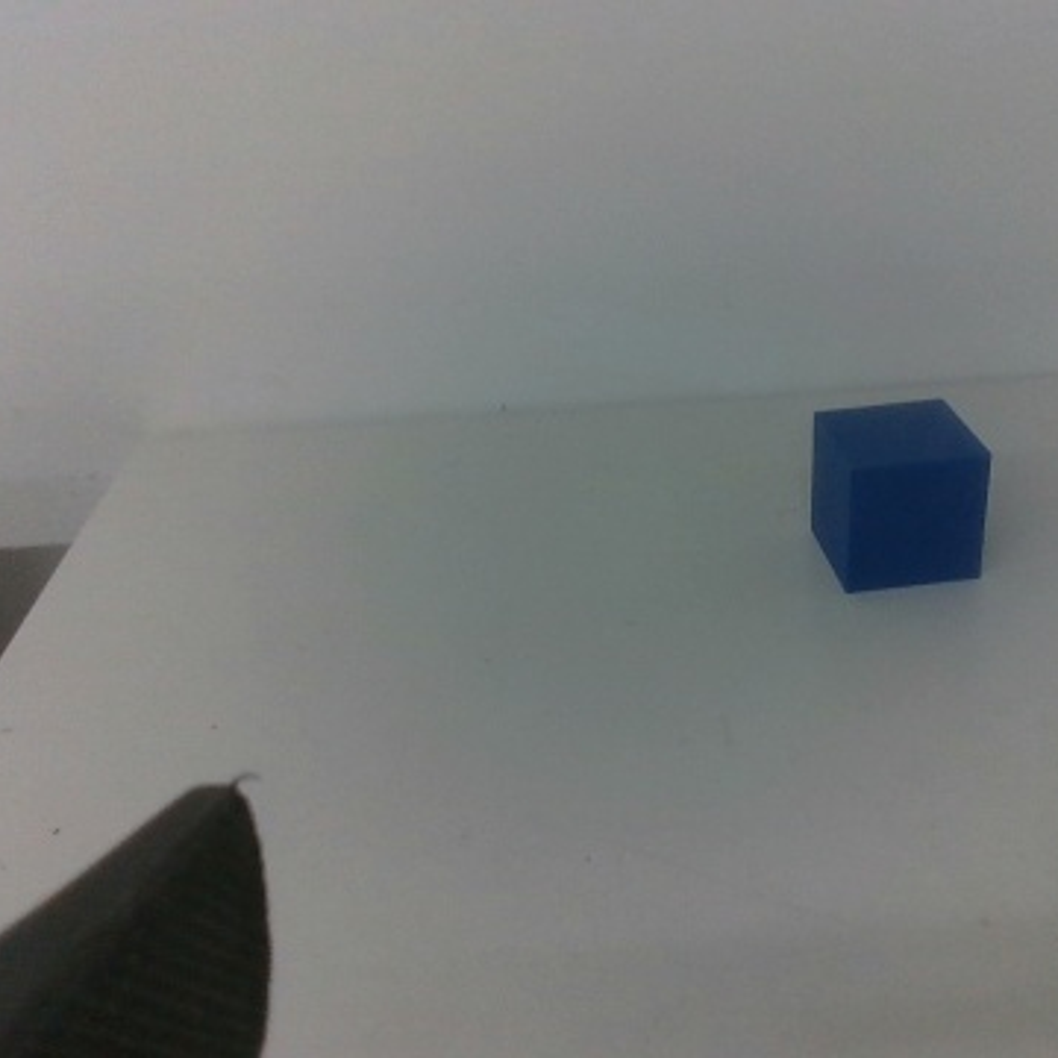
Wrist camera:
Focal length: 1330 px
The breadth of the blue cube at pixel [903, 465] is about 6.4 centimeters.
